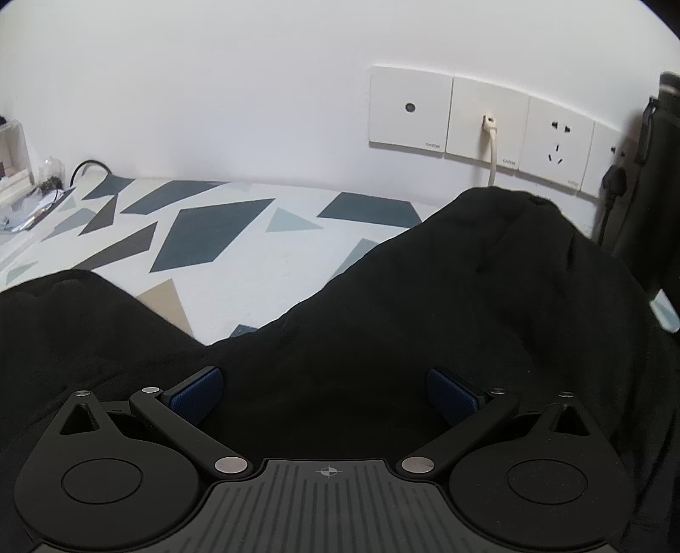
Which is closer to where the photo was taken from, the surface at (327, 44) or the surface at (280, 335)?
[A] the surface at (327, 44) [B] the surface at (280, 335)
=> [B] the surface at (280, 335)
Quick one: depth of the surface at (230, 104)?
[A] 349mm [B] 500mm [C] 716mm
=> [A] 349mm
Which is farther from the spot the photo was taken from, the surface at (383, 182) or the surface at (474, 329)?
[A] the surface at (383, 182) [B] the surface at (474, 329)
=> [A] the surface at (383, 182)
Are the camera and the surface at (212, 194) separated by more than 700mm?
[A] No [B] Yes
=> [A] No
